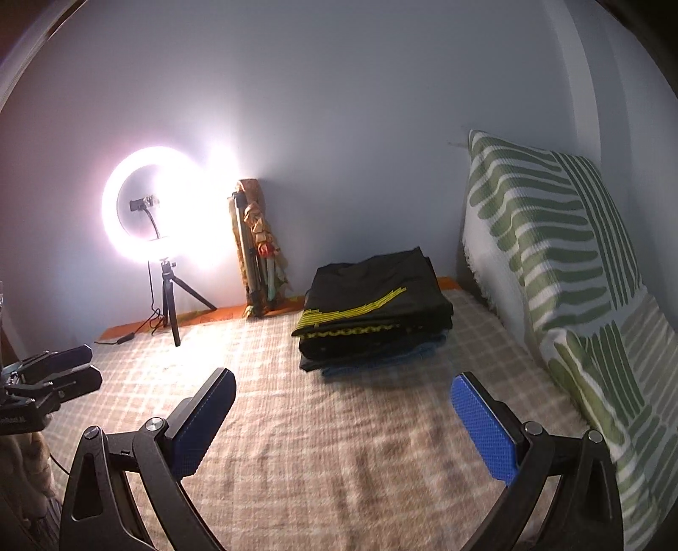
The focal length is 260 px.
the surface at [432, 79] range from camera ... 45.6 cm
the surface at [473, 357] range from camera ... 41.8 cm
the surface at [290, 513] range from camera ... 22.3 cm
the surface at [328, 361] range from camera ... 40.8 cm
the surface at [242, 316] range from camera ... 63.0 cm
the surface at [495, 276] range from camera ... 51.2 cm
